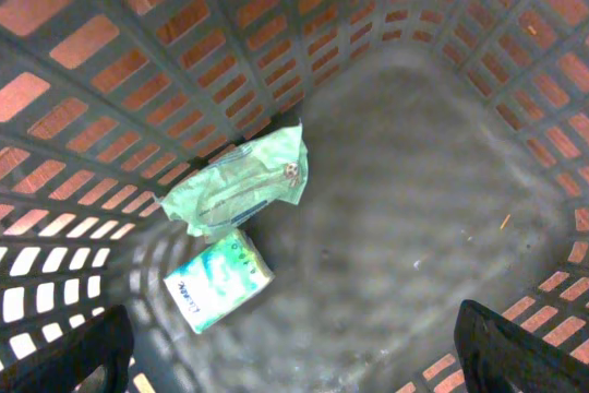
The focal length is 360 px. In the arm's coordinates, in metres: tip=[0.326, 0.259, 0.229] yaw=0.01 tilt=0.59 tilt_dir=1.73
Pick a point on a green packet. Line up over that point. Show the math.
Green packet: pixel (212, 284)
Spot straight below the gripper: (318, 266)
Gap right in the image ~ -0.082 m
Gap up in the image ~ -0.012 m
Image right, in the arm's axes = (cos(yaw), sin(yaw)) = (cos(0.01), sin(0.01)) = (1.000, 0.010)
Image up, in the arm's axes = (-sin(yaw), cos(yaw)) = (-0.010, 1.000)
Move = gap right * image right + gap up * image up = -0.082 * (1.000, 0.010) + (-0.012) * (-0.010, 1.000) = (-0.082, -0.013) m
New position = tip + move = (0.326, 0.259) + (-0.082, -0.013) = (0.244, 0.246) m
Distance to move = sqrt((-0.082)**2 + (-0.013)**2) = 0.083 m
Lined up already (within 0.02 m)? 0.083 >= 0.02, so no
